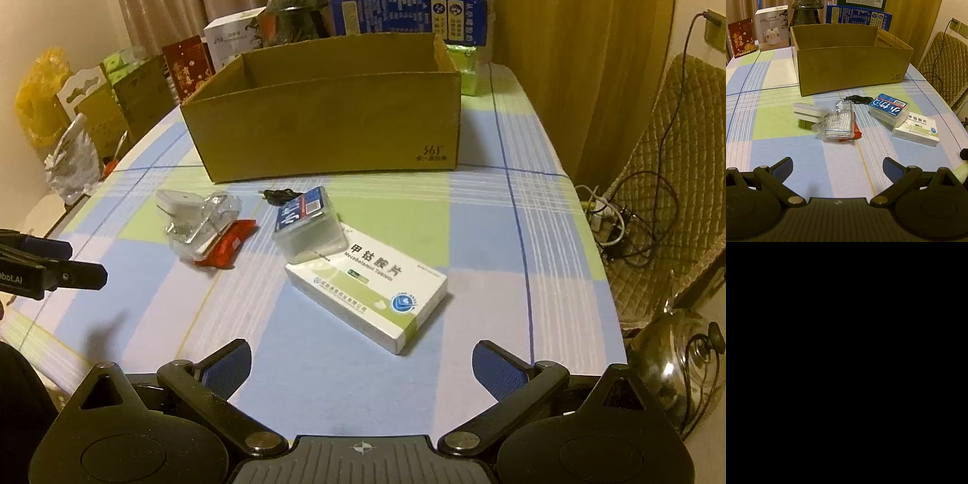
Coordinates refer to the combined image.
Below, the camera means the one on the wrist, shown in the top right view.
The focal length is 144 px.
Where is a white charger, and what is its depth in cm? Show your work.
Location: (808, 113)
Edge pixels: (793, 109), (824, 116)
Apparent span = sqrt((824 - 793)^2 + (116 - 109)^2) = 32 px
True span: about 5.8 cm
Distance from the camera = focal length * true span / apparent span = 144 * 5.8 / 32 = 26.1 cm
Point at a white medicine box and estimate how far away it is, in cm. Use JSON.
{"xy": [916, 128], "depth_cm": 30.0}
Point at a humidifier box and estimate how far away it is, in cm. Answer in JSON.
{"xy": [772, 29], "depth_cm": 41.6}
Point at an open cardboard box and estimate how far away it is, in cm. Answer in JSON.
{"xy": [851, 64], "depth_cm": 33.1}
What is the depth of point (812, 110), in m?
0.25
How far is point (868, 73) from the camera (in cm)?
37.1
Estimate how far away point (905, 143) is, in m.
0.30
